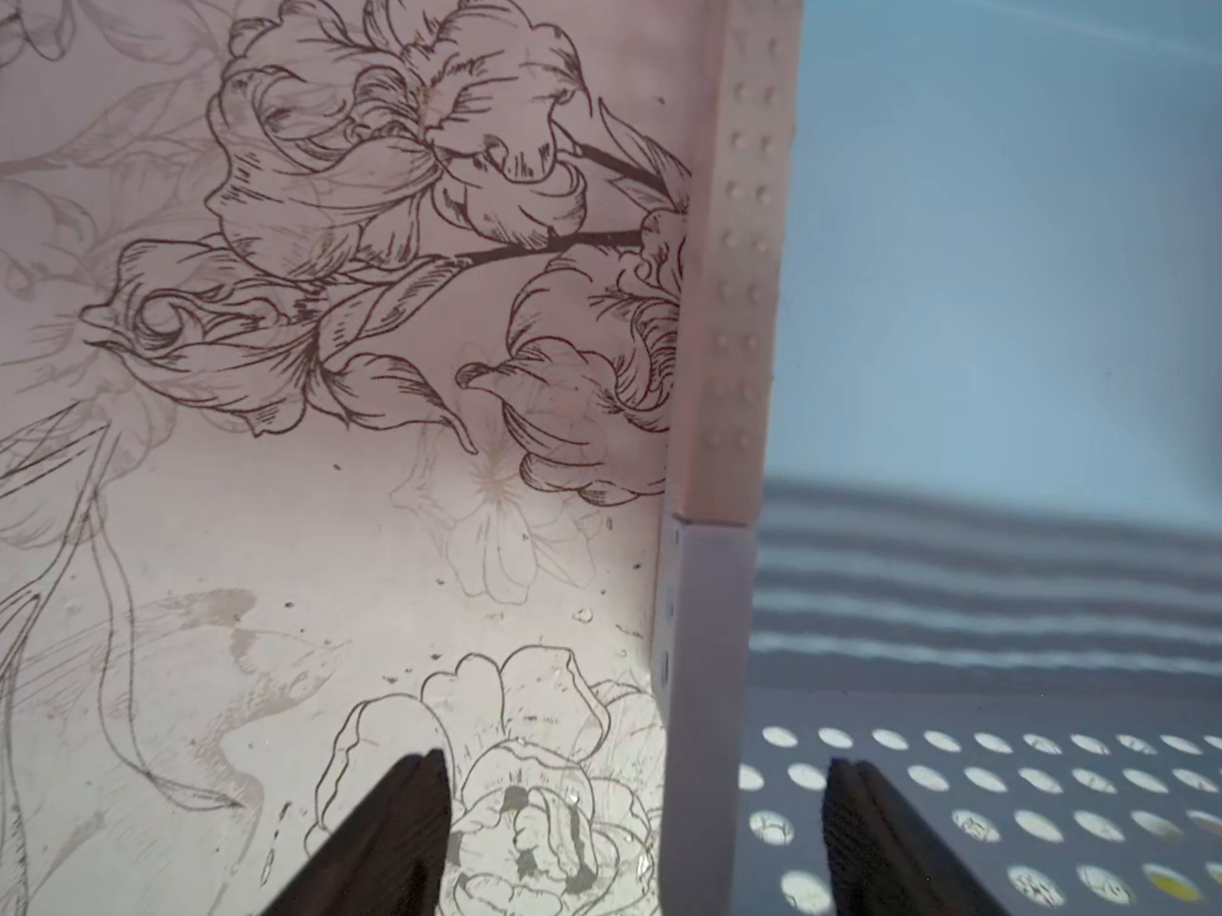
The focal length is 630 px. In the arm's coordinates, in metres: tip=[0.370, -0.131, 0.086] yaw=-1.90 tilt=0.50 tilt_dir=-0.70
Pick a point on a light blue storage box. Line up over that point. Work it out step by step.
Light blue storage box: at (1135, 277)
Going straight down, the gripper lands at: (641, 793)
Offset right in the image ~ 0.164 m
Offset up in the image ~ 0.094 m
Image right, in the arm's axes = (cos(yaw), sin(yaw)) = (cos(-1.90), sin(-1.90)) = (-0.323, -0.946)
Image up, in the arm's axes = (-sin(yaw), cos(yaw)) = (0.946, -0.323)
Move = offset right * image right + offset up * image up = 0.164 * (-0.323, -0.946) + 0.094 * (0.946, -0.323) = (0.036, -0.186) m
Target = tip + move = (0.370, -0.131) + (0.036, -0.186) = (0.406, -0.317) m
Length of the move = sqrt(0.036**2 + (-0.186)**2) = 0.189 m
Lined up before moving (within 0.02 m)? 0.189 >= 0.02, so no
